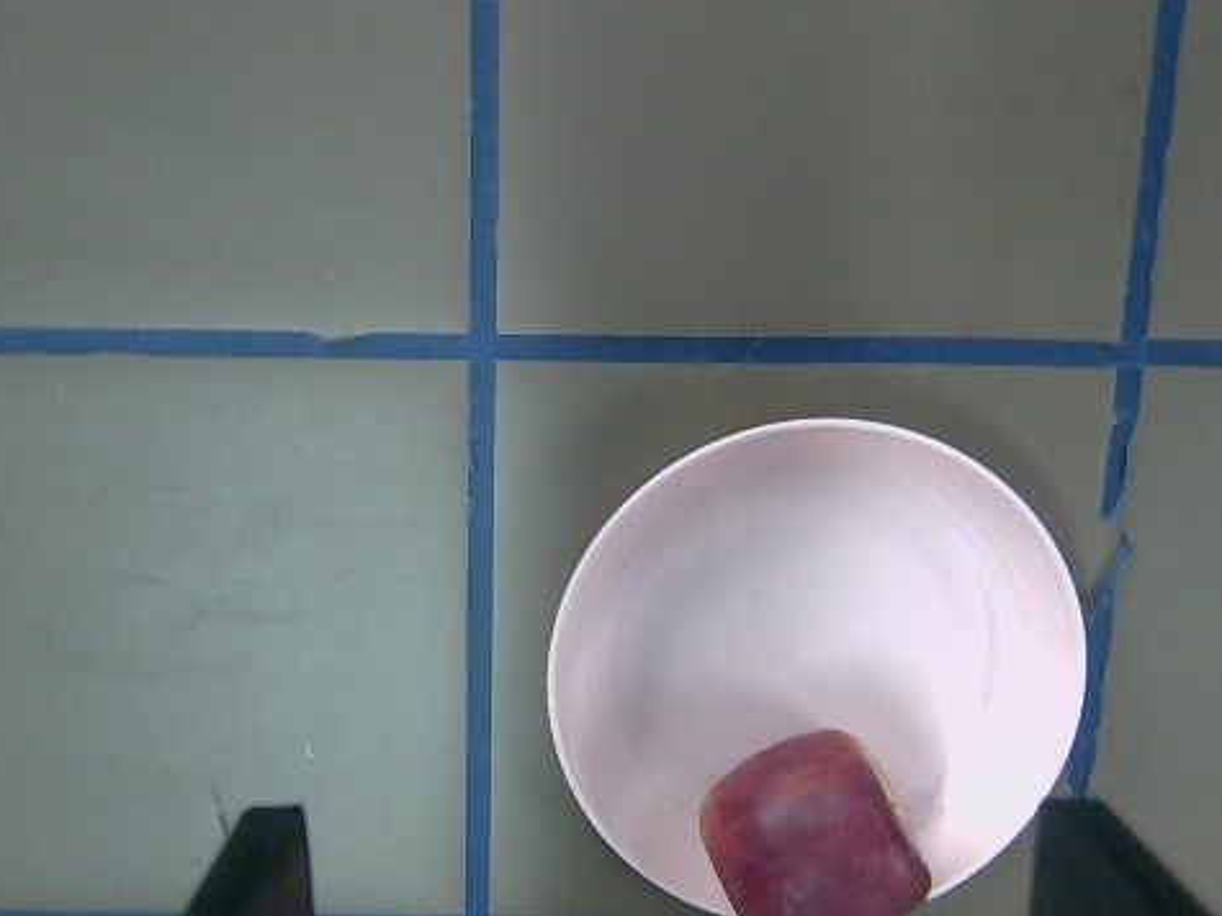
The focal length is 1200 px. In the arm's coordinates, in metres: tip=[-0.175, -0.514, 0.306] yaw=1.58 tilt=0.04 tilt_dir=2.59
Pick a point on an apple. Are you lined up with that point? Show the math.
Apple: at (809, 845)
Going straight down, the gripper lands at: (616, 518)
Error right in the image: about 0.063 m
Error up in the image: about -0.110 m
Image right, in the arm's axes = (cos(yaw), sin(yaw)) = (cos(1.58), sin(1.58)) = (-0.009, 1.000)
Image up, in the arm's axes = (-sin(yaw), cos(yaw)) = (-1.000, -0.009)
Move = error right * image right + error up * image up = 0.063 * (-0.009, 1.000) + (-0.110) * (-1.000, -0.009) = (0.109, 0.064) m
Goal = tip + move = (-0.175, -0.514) + (0.109, 0.064) = (-0.066, -0.450) m
Distance to move = sqrt(0.109^2 + 0.064^2) = 0.126 m
Lined up (within 0.02 m)? 0.126 >= 0.02, so no
